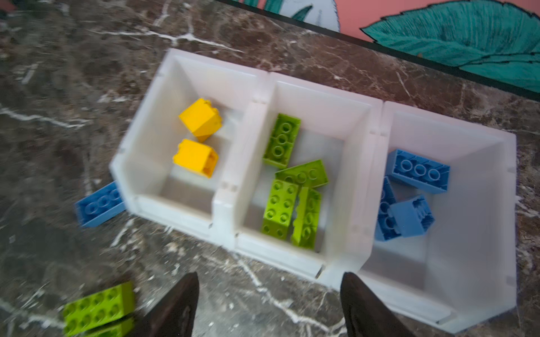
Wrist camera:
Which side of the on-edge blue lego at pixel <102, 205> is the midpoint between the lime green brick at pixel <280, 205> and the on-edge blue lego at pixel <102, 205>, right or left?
Right
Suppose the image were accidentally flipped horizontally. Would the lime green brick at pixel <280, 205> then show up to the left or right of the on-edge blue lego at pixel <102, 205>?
Left
